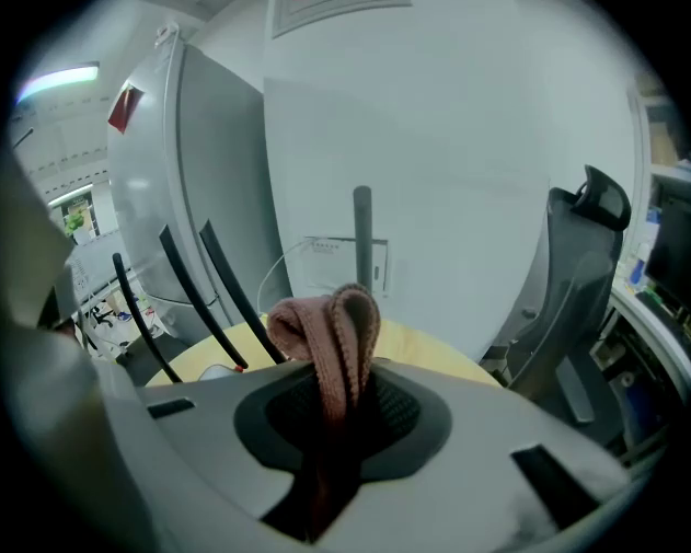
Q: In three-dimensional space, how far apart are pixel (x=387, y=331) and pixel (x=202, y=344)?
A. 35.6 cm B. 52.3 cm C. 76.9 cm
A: A. 35.6 cm
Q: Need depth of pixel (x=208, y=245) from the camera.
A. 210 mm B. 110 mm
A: B. 110 mm
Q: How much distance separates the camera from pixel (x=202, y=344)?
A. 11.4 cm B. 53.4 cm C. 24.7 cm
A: C. 24.7 cm
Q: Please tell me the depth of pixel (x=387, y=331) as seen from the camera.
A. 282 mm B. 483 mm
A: A. 282 mm
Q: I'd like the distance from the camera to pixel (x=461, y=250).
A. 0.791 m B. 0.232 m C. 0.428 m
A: C. 0.428 m
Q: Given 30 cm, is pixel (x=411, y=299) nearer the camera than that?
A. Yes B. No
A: B. No
